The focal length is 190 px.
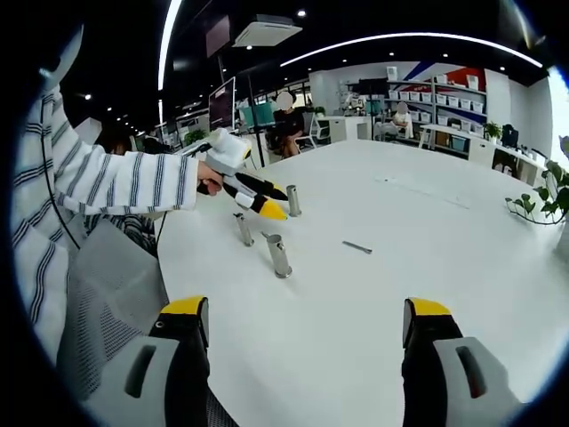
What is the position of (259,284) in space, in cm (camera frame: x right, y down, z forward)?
(-5.5, 9.6, 25.7)

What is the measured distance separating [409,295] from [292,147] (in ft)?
7.469

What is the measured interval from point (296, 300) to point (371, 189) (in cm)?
35.8

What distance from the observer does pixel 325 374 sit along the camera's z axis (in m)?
0.138

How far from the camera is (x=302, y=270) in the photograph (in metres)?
0.269

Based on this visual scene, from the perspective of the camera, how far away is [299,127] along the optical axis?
7.528ft

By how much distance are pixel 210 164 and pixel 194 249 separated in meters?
0.177

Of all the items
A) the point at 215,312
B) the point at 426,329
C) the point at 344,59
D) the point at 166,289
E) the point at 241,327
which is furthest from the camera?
the point at 344,59

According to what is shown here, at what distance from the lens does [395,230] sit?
12.23 inches

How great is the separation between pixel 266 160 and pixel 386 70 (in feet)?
15.259

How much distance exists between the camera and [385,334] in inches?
6.39

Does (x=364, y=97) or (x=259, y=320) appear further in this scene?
(x=364, y=97)

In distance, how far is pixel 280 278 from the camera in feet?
0.857

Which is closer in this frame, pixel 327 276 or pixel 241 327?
pixel 241 327

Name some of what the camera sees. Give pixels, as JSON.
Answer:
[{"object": "striped sleeve", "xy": [116, 182]}]

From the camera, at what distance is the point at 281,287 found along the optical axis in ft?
0.810

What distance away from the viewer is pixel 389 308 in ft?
0.624

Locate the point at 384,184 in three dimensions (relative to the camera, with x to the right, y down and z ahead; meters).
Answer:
(0.243, -0.093, 0.478)
